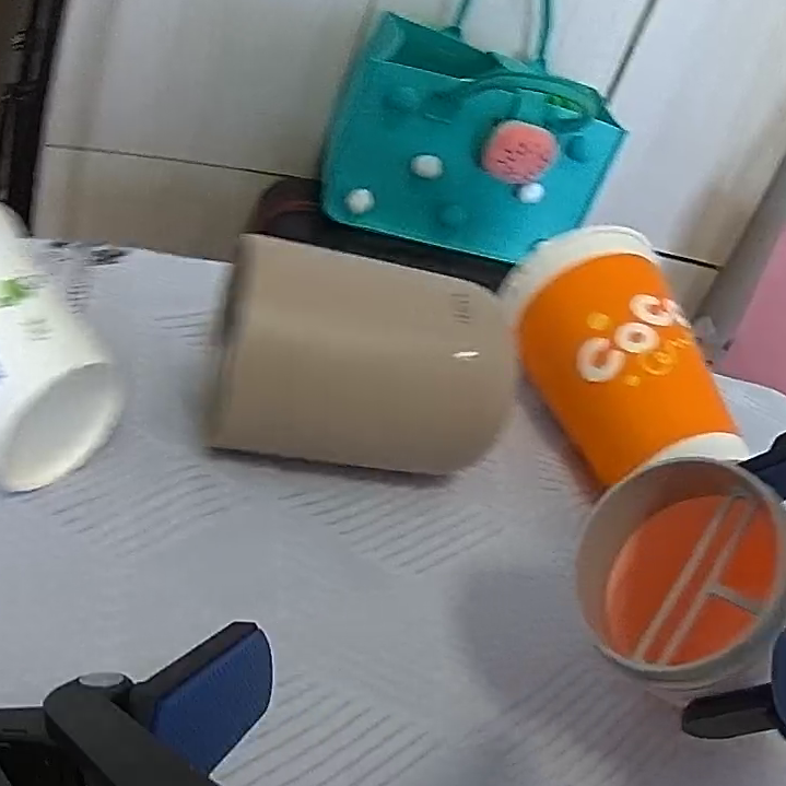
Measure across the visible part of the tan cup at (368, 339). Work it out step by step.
Actual size ≈ 7.2 cm
Endpoints: (351, 464), (379, 262)
Size in the image = √((379 - 351)² + (464 - 262)²) = 204 px
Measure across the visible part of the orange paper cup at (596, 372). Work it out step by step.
Actual size ≈ 7.3 cm
Endpoints: (542, 398), (690, 328)
Size in the image = √((690 - 542)² + (398 - 328)²) = 164 px
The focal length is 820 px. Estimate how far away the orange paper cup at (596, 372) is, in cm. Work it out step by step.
Depth = focal length × actual size / size in the image = 820 × 7.3 / 164 = 36.5 cm
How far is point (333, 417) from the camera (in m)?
0.270
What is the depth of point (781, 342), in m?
1.084
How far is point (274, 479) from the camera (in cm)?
28.4
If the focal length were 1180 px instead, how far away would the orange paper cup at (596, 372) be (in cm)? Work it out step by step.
Depth = focal length × actual size / size in the image = 1180 × 7.3 / 164 = 52.5 cm
